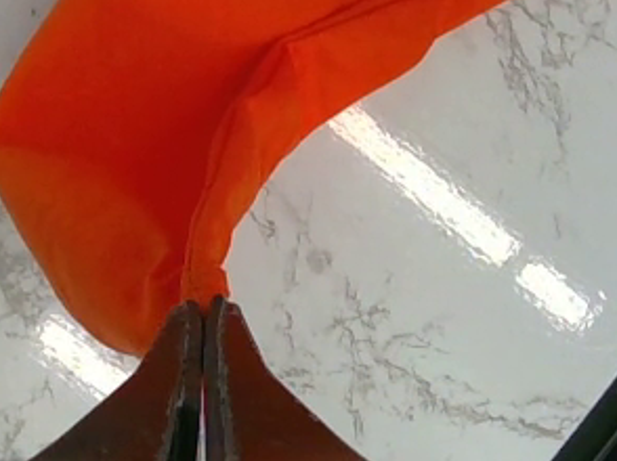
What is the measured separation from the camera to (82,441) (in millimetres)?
84

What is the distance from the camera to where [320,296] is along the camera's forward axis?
426 millimetres

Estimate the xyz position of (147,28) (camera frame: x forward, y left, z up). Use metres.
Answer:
(0.326, 0.065, 0.082)

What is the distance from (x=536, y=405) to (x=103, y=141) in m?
0.27

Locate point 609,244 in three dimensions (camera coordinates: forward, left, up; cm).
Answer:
(45.7, -15.8, -0.7)

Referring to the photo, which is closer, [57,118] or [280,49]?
[57,118]

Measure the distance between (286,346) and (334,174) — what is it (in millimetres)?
91

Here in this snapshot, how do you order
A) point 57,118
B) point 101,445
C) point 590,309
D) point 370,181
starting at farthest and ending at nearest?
1. point 590,309
2. point 370,181
3. point 57,118
4. point 101,445

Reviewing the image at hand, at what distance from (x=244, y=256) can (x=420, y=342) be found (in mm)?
103

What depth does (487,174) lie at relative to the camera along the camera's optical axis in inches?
17.33

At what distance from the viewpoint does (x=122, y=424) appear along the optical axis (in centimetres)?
8.8

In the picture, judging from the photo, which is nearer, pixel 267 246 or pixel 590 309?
pixel 267 246

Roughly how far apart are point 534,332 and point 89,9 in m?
0.28

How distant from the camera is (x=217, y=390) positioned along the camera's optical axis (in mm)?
101

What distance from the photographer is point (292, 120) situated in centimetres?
36.7

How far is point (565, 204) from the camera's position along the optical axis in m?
0.45

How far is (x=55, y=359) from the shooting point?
0.40 meters

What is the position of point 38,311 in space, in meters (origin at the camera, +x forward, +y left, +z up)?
(0.396, 0.134, -0.040)

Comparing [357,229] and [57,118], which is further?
[357,229]

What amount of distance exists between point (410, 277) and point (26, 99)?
221 mm

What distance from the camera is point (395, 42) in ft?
1.27

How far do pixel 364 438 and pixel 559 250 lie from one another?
143 mm

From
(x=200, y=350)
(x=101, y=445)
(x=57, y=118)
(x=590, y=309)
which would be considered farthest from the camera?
(x=590, y=309)
